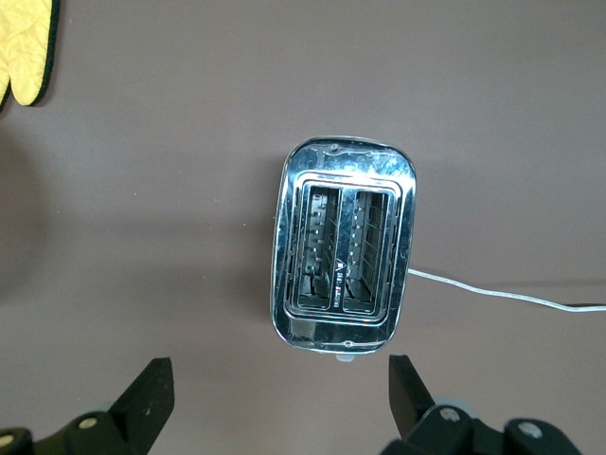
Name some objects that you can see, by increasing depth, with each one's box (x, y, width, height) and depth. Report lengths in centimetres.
- silver metal toaster: [271, 136, 145, 219], 40.7 cm
- yellow oven mitt: [0, 0, 59, 111], 54.1 cm

